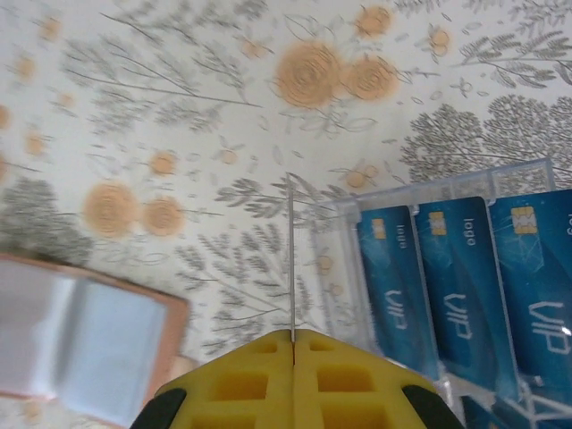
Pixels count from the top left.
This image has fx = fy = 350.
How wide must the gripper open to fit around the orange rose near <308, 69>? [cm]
4.3 centimetres
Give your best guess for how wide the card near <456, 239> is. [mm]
33 millimetres
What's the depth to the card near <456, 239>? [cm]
15.4 centimetres
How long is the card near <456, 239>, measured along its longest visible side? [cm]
8.5 centimetres
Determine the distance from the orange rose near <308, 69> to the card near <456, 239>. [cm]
15.1 centimetres
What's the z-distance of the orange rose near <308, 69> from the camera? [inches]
9.4 inches
